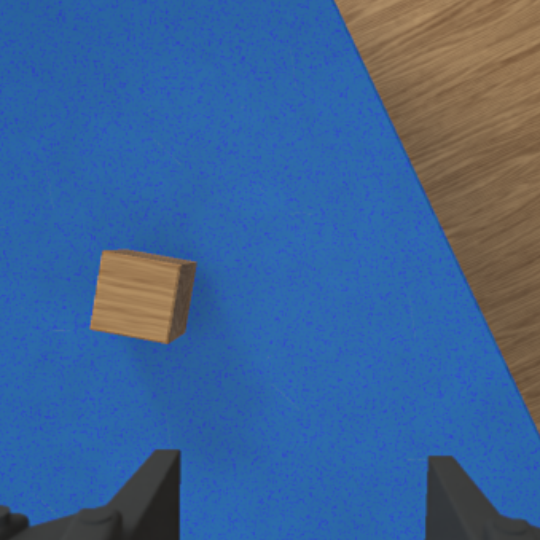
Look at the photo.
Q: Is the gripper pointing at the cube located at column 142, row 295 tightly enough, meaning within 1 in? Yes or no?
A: No
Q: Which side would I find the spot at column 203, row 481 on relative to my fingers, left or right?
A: Left
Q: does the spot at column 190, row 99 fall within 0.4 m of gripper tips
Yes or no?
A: Yes
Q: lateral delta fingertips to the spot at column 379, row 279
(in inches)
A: Right: 1.8 in
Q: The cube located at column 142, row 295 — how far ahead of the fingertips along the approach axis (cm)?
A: 22.7 cm
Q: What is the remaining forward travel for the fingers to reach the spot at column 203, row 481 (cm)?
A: 26.8 cm
